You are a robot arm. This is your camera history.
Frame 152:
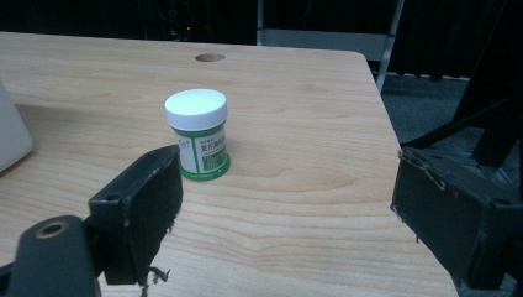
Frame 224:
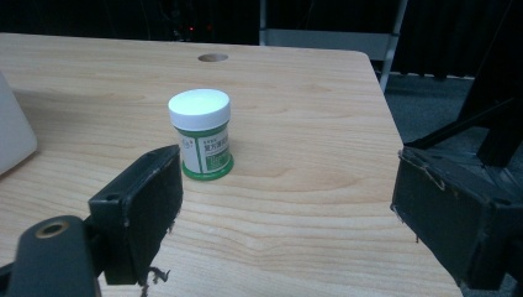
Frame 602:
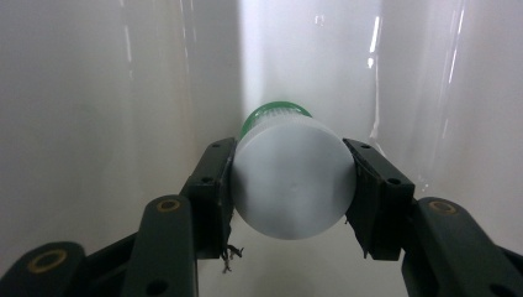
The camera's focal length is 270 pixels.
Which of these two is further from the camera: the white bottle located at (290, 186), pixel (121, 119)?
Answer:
pixel (121, 119)
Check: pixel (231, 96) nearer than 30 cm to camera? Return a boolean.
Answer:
true
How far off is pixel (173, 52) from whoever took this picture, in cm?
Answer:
15.2
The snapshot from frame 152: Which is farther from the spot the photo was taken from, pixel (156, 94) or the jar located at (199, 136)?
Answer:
pixel (156, 94)
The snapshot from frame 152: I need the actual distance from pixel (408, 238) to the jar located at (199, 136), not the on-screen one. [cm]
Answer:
14.0
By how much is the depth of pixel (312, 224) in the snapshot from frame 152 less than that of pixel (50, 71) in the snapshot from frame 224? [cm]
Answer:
22.7
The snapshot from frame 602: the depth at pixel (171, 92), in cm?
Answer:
15.9
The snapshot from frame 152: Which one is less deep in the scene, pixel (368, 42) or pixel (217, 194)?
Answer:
pixel (217, 194)
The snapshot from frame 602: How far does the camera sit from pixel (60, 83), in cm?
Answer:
15.7
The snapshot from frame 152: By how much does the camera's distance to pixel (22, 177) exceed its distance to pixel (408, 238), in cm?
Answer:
4.3
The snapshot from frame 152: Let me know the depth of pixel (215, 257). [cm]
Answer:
14.4
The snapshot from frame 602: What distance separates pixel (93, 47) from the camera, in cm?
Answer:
15.1
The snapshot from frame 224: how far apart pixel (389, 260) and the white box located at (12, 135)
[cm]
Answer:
26.8
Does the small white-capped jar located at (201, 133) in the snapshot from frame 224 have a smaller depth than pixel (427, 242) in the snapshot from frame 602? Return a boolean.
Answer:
false
